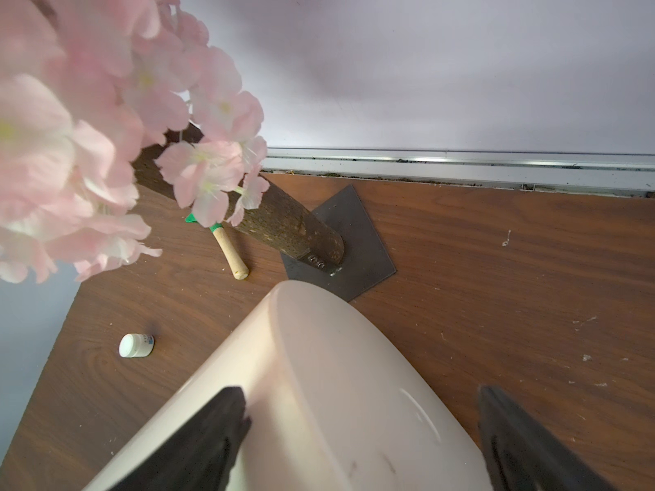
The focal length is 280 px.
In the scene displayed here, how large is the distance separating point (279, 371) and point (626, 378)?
308 millimetres

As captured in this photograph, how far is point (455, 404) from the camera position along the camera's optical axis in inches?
10.57

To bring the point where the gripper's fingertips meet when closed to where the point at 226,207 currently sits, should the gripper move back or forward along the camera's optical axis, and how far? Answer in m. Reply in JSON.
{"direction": "forward", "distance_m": 0.060}

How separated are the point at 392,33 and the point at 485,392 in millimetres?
254

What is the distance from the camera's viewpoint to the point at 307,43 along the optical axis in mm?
263

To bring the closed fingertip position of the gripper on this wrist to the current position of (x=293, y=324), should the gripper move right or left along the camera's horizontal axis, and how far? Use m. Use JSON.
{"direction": "left", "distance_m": 0.023}

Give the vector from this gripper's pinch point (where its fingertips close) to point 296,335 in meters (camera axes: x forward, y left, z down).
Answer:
(0.025, 0.021, -0.015)

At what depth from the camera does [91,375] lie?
53.0 centimetres

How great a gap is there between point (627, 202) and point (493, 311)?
0.165 metres

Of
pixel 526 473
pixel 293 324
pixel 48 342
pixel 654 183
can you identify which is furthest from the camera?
pixel 48 342

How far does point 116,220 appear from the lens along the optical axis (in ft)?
0.415

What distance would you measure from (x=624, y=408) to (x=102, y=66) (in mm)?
390

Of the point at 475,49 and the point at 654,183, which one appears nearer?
the point at 475,49

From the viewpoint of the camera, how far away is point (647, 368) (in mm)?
214

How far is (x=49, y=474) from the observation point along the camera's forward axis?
0.499 m

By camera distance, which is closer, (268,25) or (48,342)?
(268,25)

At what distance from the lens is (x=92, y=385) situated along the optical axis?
0.522 m

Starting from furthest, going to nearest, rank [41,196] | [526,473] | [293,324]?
[293,324] > [41,196] > [526,473]

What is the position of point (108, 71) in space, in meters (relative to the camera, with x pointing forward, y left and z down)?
(0.096, 0.071, -0.053)

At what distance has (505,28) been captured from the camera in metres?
0.196

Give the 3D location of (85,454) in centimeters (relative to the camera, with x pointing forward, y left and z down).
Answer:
(47.7, 39.2, 31.7)

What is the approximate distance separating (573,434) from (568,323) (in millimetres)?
89

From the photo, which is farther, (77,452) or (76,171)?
(77,452)

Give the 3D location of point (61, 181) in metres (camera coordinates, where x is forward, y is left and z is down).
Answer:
(0.093, 0.082, -0.019)

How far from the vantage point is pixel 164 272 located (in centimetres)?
53.0

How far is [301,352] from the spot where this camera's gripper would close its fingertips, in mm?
28
